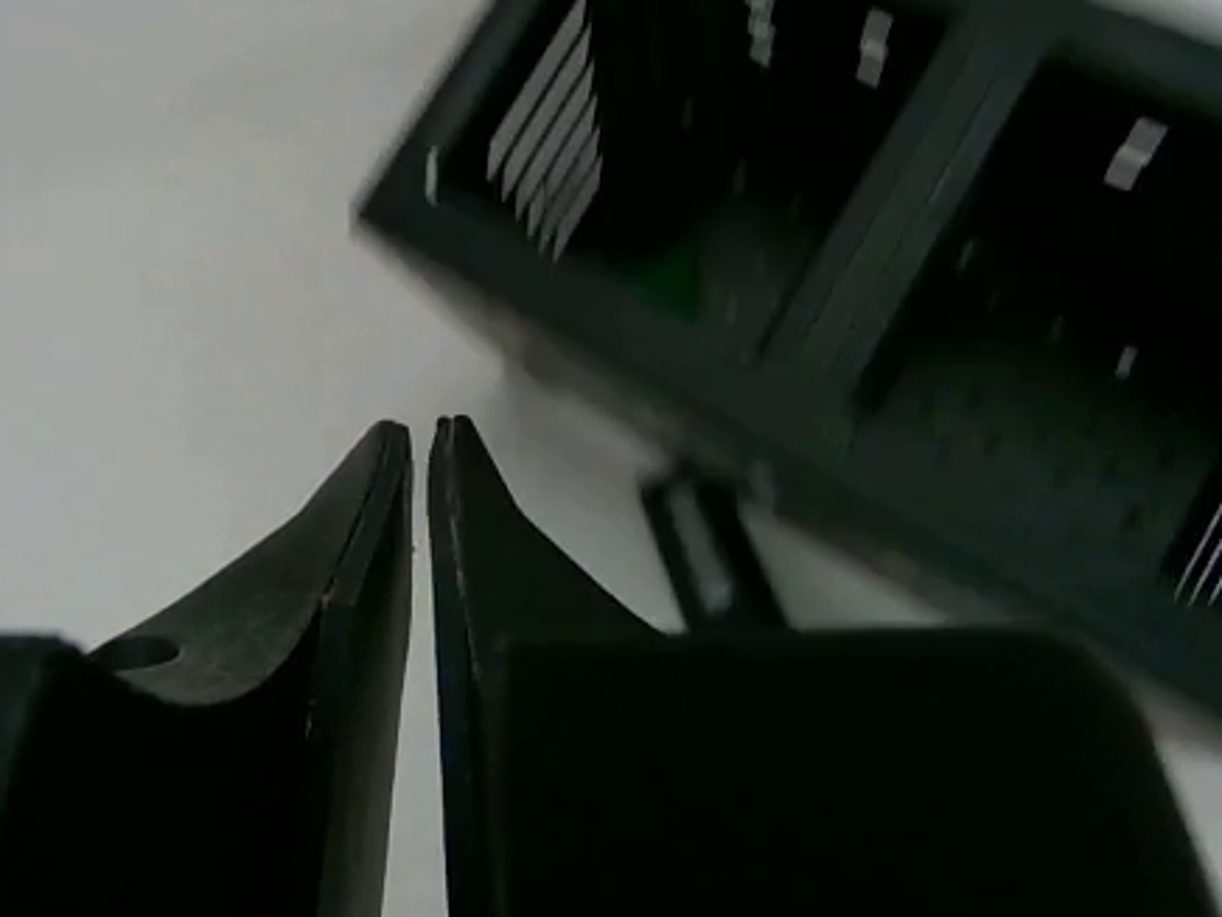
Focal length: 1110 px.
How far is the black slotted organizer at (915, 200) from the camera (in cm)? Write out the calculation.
Real size: about 10.6 cm
Opposite edges: (836, 531), (1093, 1)
Size in the image = sqrt((1093 - 836)^2 + (531 - 1)^2) = 589 px
Distance from the camera = focal length * real size / size in the image = 1110 * 10.6 / 589 = 20.0 cm
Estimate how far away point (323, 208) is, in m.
0.380
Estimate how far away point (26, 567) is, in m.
0.373
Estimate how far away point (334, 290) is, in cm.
37.0
